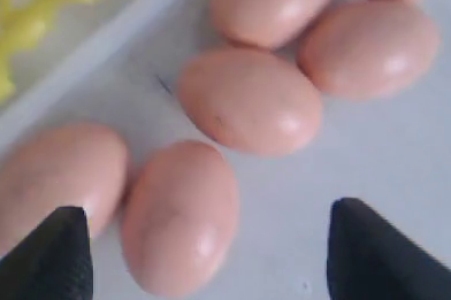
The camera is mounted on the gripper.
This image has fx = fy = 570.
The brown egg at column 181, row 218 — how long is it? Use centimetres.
Somewhere around 5.6 cm.
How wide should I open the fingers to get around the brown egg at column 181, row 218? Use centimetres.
I'd say 4.0 cm.
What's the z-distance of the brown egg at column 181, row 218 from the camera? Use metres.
That's 0.197 m.
